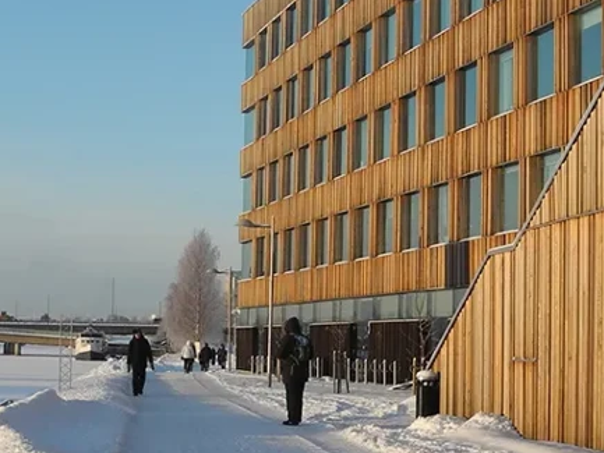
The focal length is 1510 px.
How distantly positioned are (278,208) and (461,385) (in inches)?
1494

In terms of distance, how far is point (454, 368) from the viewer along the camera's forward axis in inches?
975

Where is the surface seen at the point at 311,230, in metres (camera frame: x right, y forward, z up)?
(0.35, 56.93, -0.15)

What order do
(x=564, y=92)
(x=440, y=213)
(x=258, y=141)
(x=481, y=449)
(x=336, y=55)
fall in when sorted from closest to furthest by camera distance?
(x=481, y=449)
(x=564, y=92)
(x=440, y=213)
(x=336, y=55)
(x=258, y=141)

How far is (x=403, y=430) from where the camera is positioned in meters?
22.5

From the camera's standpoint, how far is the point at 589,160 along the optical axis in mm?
20211

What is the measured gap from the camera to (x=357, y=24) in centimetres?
5141

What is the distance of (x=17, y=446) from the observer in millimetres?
15879

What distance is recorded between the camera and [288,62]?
199 feet

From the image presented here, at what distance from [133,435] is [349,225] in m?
30.4

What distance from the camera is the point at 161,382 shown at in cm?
5102

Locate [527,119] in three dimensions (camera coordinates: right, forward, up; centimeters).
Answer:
(545, 3698, 261)

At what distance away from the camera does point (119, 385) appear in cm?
4269

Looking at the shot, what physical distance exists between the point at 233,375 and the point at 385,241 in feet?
46.6

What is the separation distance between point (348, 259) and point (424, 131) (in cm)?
910

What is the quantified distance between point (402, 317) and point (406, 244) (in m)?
2.21

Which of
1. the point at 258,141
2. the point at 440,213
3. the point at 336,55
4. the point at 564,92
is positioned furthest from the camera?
the point at 258,141

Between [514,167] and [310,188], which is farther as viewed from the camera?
[310,188]

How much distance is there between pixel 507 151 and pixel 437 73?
5642 mm

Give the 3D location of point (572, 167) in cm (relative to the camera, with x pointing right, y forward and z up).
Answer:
(365, 2078, 80)

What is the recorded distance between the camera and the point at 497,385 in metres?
23.1

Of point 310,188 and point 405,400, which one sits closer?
point 405,400

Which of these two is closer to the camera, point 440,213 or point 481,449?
point 481,449
